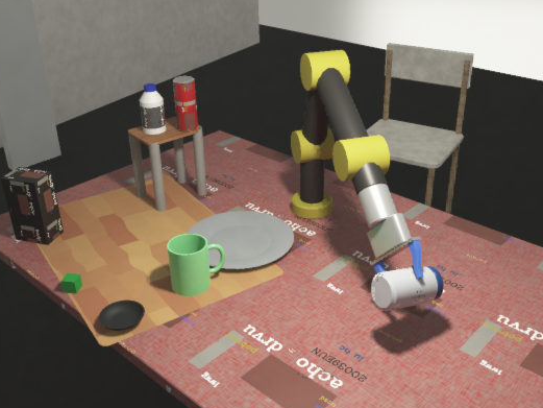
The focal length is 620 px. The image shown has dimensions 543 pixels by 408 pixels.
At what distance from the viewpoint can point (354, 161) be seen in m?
1.17

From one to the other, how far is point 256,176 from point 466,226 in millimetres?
602

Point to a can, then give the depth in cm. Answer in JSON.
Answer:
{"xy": [186, 103], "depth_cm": 154.3}

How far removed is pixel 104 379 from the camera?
7.338 ft

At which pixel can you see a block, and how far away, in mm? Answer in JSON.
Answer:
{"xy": [71, 283], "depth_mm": 1301}

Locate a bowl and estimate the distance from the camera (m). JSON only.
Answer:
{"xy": [121, 315], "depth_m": 1.239}

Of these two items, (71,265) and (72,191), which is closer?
(71,265)

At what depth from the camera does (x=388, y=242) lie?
1.15m

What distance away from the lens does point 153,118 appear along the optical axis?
1554 mm

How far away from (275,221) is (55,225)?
1.739 feet

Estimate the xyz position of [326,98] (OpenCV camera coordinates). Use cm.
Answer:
(11.6, -22.0, 128.7)

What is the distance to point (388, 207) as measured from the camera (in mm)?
1153

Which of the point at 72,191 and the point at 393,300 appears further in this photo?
the point at 72,191

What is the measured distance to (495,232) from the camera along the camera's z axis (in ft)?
4.90

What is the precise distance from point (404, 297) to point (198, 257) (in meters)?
0.42

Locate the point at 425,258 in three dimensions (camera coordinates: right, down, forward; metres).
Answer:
(0.351, 0.123, 1.400)

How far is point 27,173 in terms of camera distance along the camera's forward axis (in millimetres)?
1445

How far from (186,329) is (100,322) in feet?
0.53

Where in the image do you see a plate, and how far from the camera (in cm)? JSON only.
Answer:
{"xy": [245, 238], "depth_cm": 148.3}

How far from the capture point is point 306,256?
4.653ft
